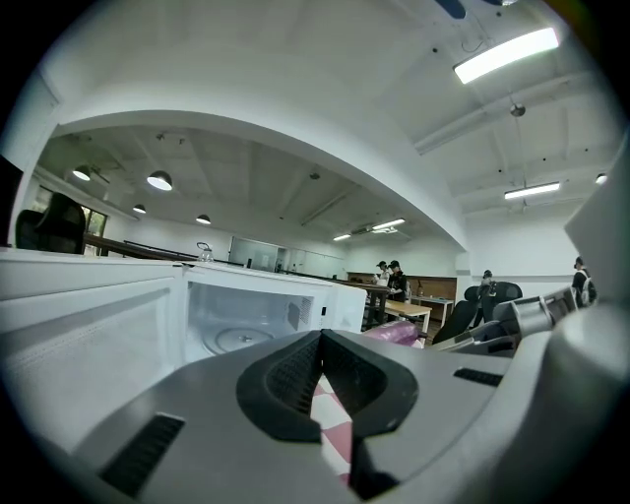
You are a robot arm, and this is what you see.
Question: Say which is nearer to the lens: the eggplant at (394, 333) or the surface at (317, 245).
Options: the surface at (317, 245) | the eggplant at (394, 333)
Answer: the eggplant at (394, 333)

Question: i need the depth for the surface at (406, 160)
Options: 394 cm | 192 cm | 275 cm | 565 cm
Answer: 192 cm

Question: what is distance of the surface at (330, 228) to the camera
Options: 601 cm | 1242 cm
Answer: 601 cm

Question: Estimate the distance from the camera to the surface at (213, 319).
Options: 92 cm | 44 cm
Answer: 44 cm

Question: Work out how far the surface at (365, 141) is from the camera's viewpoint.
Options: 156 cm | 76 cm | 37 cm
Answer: 156 cm

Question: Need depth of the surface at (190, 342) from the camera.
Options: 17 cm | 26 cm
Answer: 26 cm

